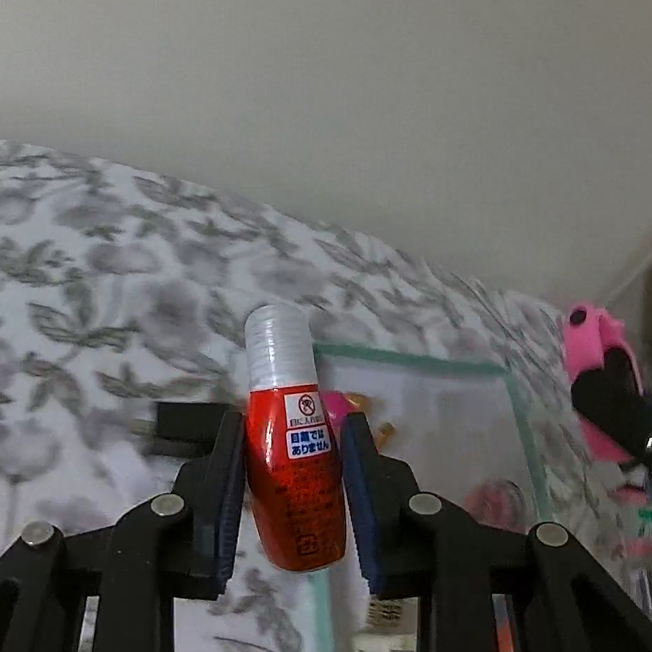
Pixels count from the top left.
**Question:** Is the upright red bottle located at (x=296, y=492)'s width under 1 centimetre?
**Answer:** nope

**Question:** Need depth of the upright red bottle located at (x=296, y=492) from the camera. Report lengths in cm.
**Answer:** 10.5 centimetres

